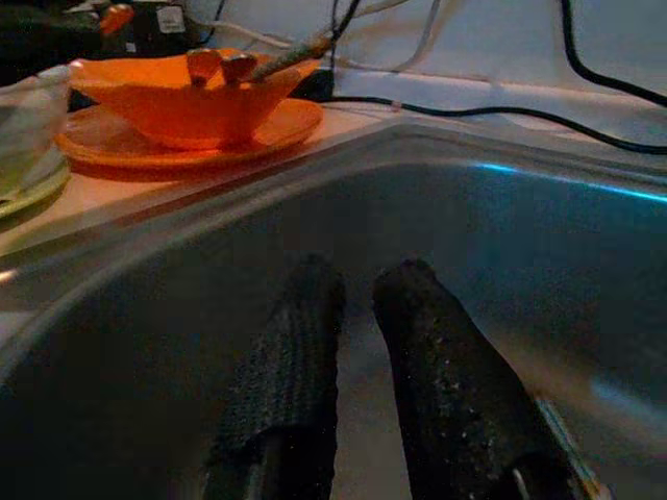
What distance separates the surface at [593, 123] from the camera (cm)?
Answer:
33.9 cm
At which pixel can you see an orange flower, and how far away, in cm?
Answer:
The camera can't see the orange flower from here.
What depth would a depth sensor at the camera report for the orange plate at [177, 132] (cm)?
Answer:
30.9 cm
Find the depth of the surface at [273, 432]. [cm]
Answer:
5.7 cm
